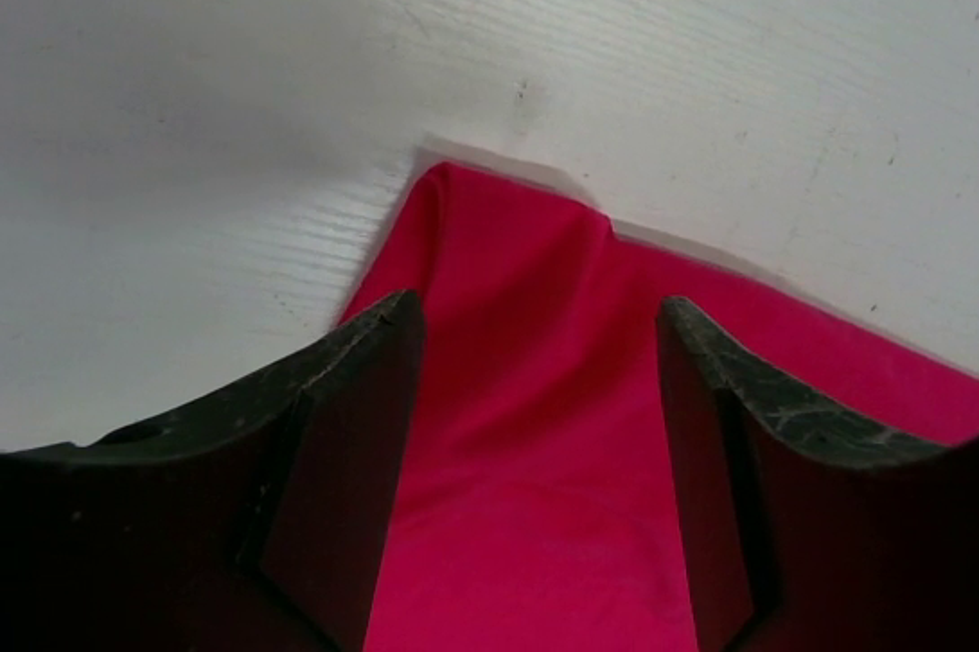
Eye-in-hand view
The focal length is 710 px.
I want to know the distance between the gripper fingertips and the red cloth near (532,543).
1: 9.7 centimeters
2: 14.1 centimeters
2
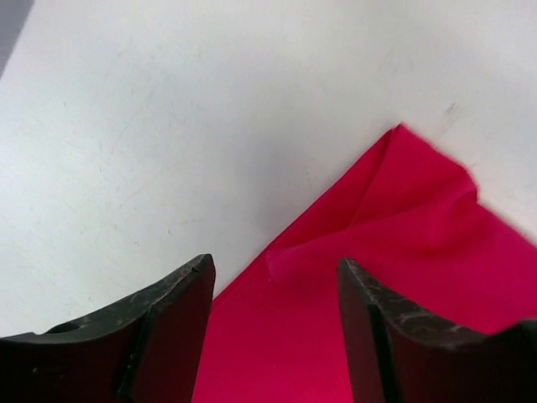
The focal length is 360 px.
I want to know the distance between the gripper fingertips and the red cloth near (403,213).
1: 8.2 centimeters
2: 32.3 centimeters
3: 16.2 centimeters
4: 4.1 centimeters
1
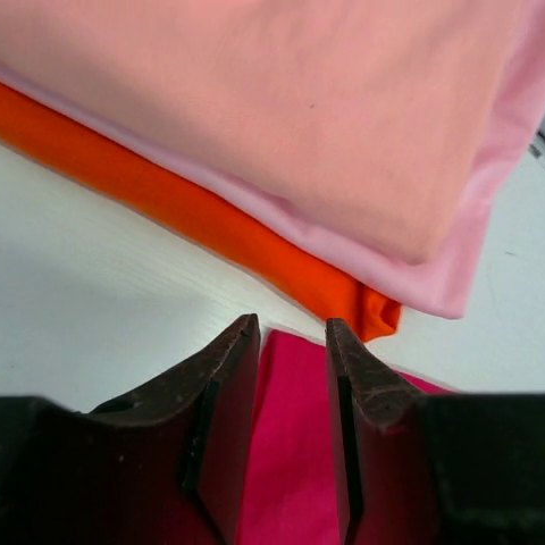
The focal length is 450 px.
I want to know the distance between the gripper fingertips and the red cloth near (288,502).
1: 2.4 centimeters
2: 4.2 centimeters
3: 12.9 centimeters
4: 7.4 centimeters
3
